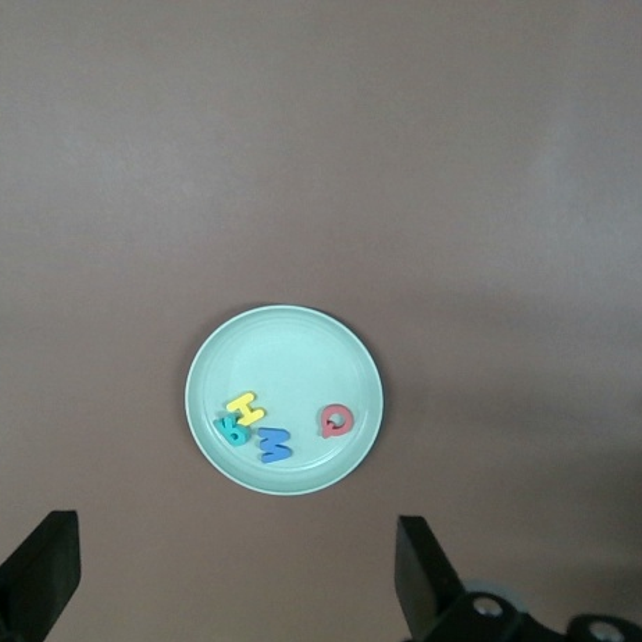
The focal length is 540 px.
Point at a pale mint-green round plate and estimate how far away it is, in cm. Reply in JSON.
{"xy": [288, 355], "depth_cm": 55.7}
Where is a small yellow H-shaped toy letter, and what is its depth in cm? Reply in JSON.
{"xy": [250, 416], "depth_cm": 56.5}
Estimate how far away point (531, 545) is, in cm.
58.4
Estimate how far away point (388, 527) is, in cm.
59.1
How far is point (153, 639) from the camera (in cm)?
63.7
